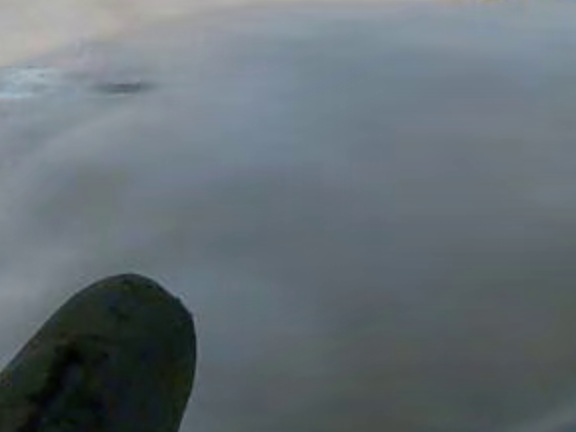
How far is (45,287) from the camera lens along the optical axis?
221 mm

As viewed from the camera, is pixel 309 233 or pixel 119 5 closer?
pixel 309 233

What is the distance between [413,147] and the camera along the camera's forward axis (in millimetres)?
252

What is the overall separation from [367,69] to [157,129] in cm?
7.4

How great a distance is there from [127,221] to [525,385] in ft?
0.41

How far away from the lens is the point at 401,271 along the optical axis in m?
0.23

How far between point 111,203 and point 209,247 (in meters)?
0.03

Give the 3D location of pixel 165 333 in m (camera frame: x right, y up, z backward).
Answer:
(-0.014, -0.014, -0.096)

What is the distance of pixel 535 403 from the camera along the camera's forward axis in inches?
9.71

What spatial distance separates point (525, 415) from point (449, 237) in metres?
0.06

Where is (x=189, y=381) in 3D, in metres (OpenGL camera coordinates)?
(-0.012, -0.020, -0.102)

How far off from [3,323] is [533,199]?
157 mm

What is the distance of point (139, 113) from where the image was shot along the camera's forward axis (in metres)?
0.26

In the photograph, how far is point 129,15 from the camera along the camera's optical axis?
70.7cm

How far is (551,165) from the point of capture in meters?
0.26

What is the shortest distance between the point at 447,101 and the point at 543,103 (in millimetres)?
39

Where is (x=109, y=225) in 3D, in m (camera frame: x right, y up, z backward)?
(-0.048, -0.003, -0.228)

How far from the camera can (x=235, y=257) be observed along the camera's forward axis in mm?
220

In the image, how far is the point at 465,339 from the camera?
22.9cm

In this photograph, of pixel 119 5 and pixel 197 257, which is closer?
pixel 197 257

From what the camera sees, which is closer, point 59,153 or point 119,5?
point 59,153
